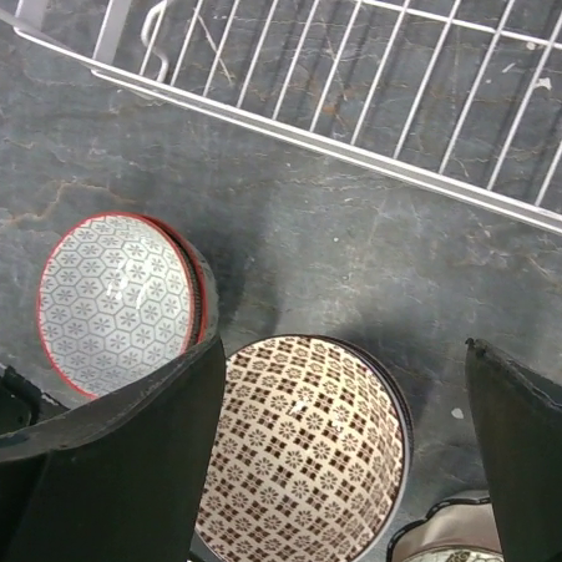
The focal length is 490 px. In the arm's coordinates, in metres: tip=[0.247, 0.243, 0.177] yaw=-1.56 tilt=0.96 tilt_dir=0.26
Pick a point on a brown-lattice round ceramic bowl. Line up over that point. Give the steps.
Brown-lattice round ceramic bowl: at (307, 474)
Going straight down, the gripper lands at: (432, 333)
Offset right in the picture ≈ -0.045 m
Offset up in the picture ≈ -0.064 m
Picture right, in the arm's axes = (cos(yaw), sin(yaw)) = (cos(-1.56), sin(-1.56)) = (0.011, -1.000)
Picture up, in the arm's axes = (-sin(yaw), cos(yaw)) = (1.000, 0.011)
Move = offset right × picture right + offset up × picture up = -0.045 × (0.011, -1.000) + (-0.064) × (1.000, 0.011) = (-0.064, 0.044) m
New position = tip + move = (0.247, 0.243) + (-0.064, 0.044) = (0.183, 0.287) m
Length of the move = √((-0.064)² + 0.044²) = 0.078 m
Lined up before the move (within 0.02 m)? 0.078 ≥ 0.02, so no
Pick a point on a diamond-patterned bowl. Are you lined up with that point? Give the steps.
Diamond-patterned bowl: at (121, 310)
Going straight down, the gripper lands at: (432, 333)
Offset right in the picture ≈ -0.191 m
Offset up in the picture ≈ 0.014 m
Picture right, in the arm's axes = (cos(yaw), sin(yaw)) = (cos(-1.56), sin(-1.56)) = (0.011, -1.000)
Picture up, in the arm's axes = (-sin(yaw), cos(yaw)) = (1.000, 0.011)
Move = offset right × picture right + offset up × picture up = -0.191 × (0.011, -1.000) + 0.014 × (1.000, 0.011) = (0.012, 0.191) m
New position = tip + move = (0.247, 0.243) + (0.012, 0.191) = (0.259, 0.434) m
Length of the move = √(0.012² + 0.191²) = 0.191 m
Lined up (within 0.02 m)? 0.191 ≥ 0.02, so no
